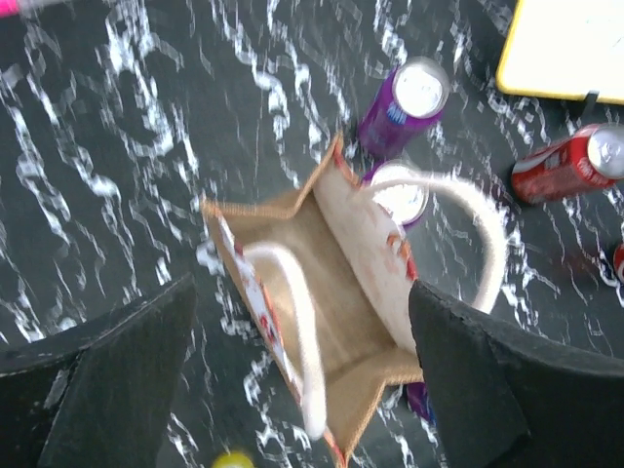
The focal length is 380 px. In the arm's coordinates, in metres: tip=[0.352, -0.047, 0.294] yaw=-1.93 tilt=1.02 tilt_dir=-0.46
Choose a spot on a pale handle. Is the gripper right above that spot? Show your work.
Pale handle: at (462, 190)
Spot straight below the gripper: (287, 286)
Gap right in the image ≈ 0.095 m
Gap up in the image ≈ 0.052 m
Image right, in the arm's axes = (cos(yaw), sin(yaw)) = (cos(-1.93), sin(-1.93)) = (-0.352, -0.936)
Image up, in the arm's axes = (-sin(yaw), cos(yaw)) = (0.936, -0.352)
Move = gap right × image right + gap up × image up = 0.095 × (-0.352, -0.936) + 0.052 × (0.936, -0.352) = (0.015, -0.107) m
Target = tip + move = (0.352, -0.047) + (0.015, -0.107) = (0.367, -0.154) m
Length of the move = √(0.015² + (-0.107)²) = 0.108 m
Lined up (within 0.02 m)? 0.108 ≥ 0.02, so no
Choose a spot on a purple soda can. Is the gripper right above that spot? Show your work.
Purple soda can: at (408, 104)
Spot straight below the gripper: (287, 286)
Gap right in the image ≈ 0.124 m
Gap up in the image ≈ 0.168 m
Image right, in the arm's axes = (cos(yaw), sin(yaw)) = (cos(-1.93), sin(-1.93)) = (-0.352, -0.936)
Image up, in the arm's axes = (-sin(yaw), cos(yaw)) = (0.936, -0.352)
Move = gap right × image right + gap up × image up = 0.124 × (-0.352, -0.936) + 0.168 × (0.936, -0.352) = (0.114, -0.175) m
Target = tip + move = (0.352, -0.047) + (0.114, -0.175) = (0.466, -0.222) m
Length of the move = √(0.114² + (-0.175)²) = 0.209 m
Lined up (within 0.02 m)? 0.209 ≥ 0.02, so no
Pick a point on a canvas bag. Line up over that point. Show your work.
Canvas bag: at (317, 257)
Spot straight below the gripper: (287, 286)
Gap right in the image ≈ 0.061 m
Gap up in the image ≈ 0.035 m
Image right, in the arm's axes = (cos(yaw), sin(yaw)) = (cos(-1.93), sin(-1.93)) = (-0.352, -0.936)
Image up, in the arm's axes = (-sin(yaw), cos(yaw)) = (0.936, -0.352)
Move = gap right × image right + gap up × image up = 0.061 × (-0.352, -0.936) + 0.035 × (0.936, -0.352) = (0.011, -0.069) m
Target = tip + move = (0.352, -0.047) + (0.011, -0.069) = (0.363, -0.116) m
Length of the move = √(0.011² + (-0.069)²) = 0.070 m
Lined up to begin with (within 0.02 m)? 0.070 ≥ 0.02, so no
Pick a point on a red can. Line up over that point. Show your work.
Red can: at (583, 163)
Spot straight below the gripper: (287, 286)
Gap right in the image ≈ 0.307 m
Gap up in the image ≈ 0.124 m
Image right, in the arm's axes = (cos(yaw), sin(yaw)) = (cos(-1.93), sin(-1.93)) = (-0.352, -0.936)
Image up, in the arm's axes = (-sin(yaw), cos(yaw)) = (0.936, -0.352)
Move = gap right × image right + gap up × image up = 0.307 × (-0.352, -0.936) + 0.124 × (0.936, -0.352) = (0.008, -0.331) m
Target = tip + move = (0.352, -0.047) + (0.008, -0.331) = (0.360, -0.378) m
Length of the move = √(0.008² + (-0.331)²) = 0.331 m
Lined up to begin with (within 0.02 m)? 0.331 ≥ 0.02, so no
